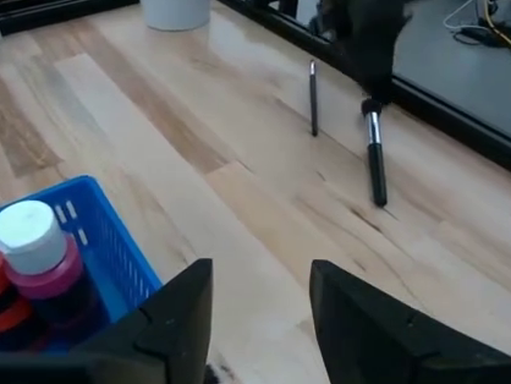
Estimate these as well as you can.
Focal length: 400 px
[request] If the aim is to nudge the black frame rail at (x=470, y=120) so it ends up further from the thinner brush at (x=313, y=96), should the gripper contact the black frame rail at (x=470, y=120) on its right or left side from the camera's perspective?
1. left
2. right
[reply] 1
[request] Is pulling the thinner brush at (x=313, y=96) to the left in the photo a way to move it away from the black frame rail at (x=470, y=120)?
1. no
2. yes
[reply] 2
